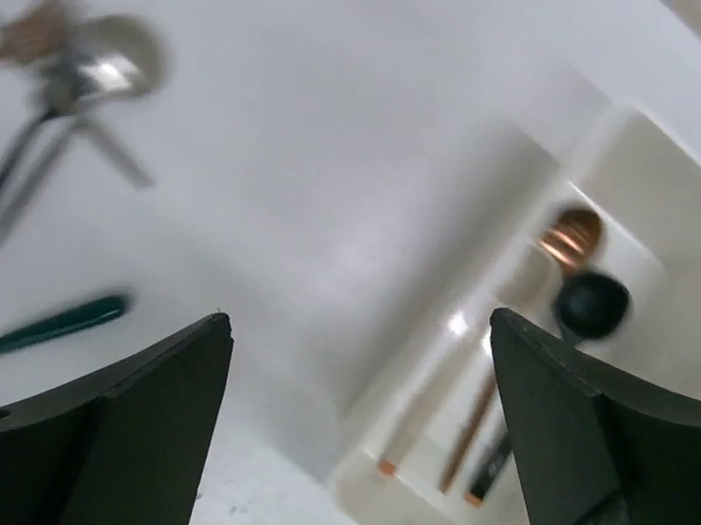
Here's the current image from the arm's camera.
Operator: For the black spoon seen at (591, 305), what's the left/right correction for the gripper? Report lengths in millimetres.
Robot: right: 145 millimetres
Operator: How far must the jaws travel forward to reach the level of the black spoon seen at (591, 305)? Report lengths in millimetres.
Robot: 99 millimetres
